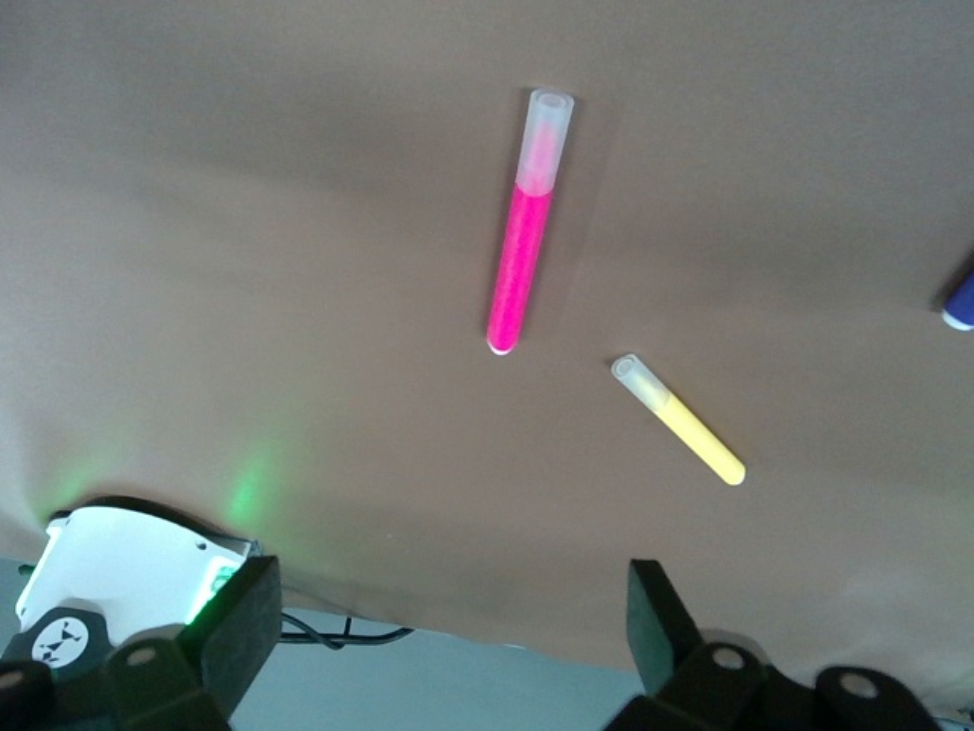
Q1. How big is the gap between the gripper tips and the pink marker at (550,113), in inches? Number only.
A1. 6.4

